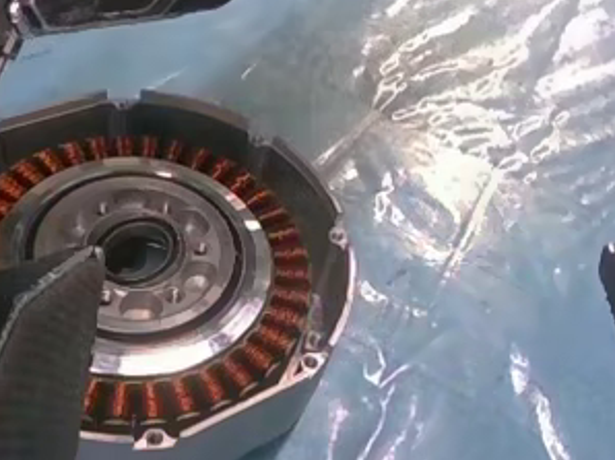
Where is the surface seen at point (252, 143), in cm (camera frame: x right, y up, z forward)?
(-1.3, 2.1, 20.0)

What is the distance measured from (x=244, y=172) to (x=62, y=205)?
0.04m

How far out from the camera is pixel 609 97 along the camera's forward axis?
29.8cm

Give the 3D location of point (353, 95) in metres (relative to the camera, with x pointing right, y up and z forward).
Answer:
(0.016, 0.045, 0.270)

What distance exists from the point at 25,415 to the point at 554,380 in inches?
6.24

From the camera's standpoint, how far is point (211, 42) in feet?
0.90

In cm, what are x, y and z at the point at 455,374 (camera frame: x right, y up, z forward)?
(3.6, -3.5, 20.2)

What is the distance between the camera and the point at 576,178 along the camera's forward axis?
26.3 centimetres

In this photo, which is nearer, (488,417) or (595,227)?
(488,417)

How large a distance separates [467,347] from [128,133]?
0.10m

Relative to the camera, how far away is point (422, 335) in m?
0.21

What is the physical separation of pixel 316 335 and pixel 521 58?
6.99 inches

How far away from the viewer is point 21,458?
75mm

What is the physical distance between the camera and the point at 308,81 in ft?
0.89

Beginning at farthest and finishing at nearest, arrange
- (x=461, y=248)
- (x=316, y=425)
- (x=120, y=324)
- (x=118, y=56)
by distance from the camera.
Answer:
(x=118, y=56) > (x=461, y=248) > (x=316, y=425) > (x=120, y=324)

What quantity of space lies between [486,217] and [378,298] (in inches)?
1.96

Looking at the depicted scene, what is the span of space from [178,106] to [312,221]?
0.146 feet

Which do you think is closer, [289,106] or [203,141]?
[203,141]

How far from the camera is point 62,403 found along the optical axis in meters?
0.09

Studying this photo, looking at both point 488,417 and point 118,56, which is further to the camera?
point 118,56

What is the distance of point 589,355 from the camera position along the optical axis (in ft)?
0.70

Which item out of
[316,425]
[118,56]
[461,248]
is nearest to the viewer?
[316,425]

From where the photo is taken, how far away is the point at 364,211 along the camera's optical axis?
0.769ft
